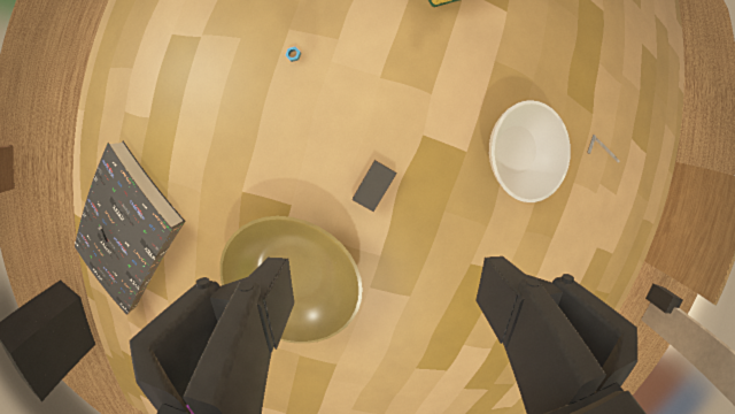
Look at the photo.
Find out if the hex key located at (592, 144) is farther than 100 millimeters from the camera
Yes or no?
Yes
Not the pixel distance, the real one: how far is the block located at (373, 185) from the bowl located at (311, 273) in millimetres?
114
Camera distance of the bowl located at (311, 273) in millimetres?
277
